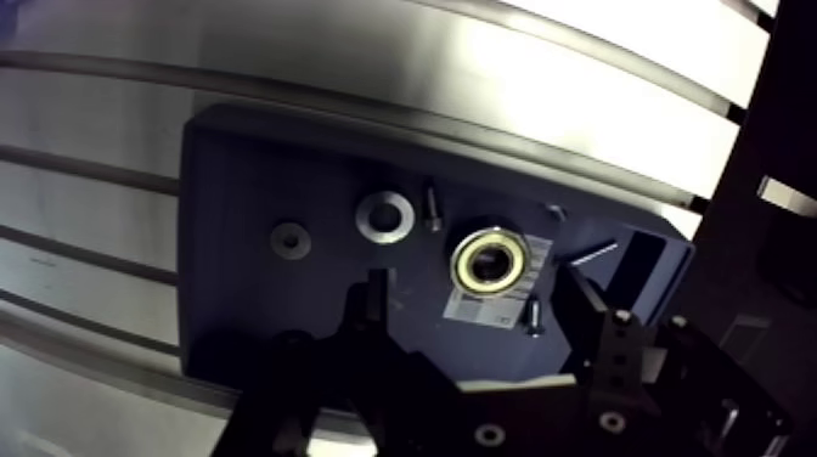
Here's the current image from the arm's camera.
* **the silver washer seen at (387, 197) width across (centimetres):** 2.3
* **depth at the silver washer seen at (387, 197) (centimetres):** 18.3
